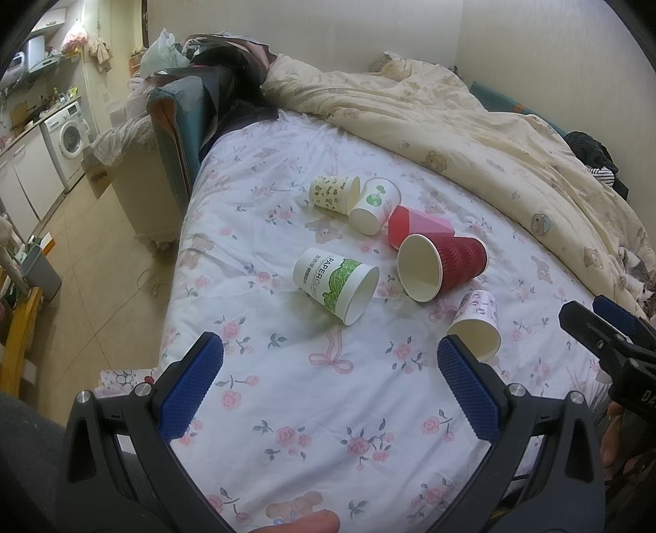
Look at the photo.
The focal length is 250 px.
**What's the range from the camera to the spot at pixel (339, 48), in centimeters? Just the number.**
111

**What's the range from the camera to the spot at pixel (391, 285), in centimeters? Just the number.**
34

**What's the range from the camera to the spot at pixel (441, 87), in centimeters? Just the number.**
93

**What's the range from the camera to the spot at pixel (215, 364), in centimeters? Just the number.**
10

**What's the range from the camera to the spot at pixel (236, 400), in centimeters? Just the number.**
21

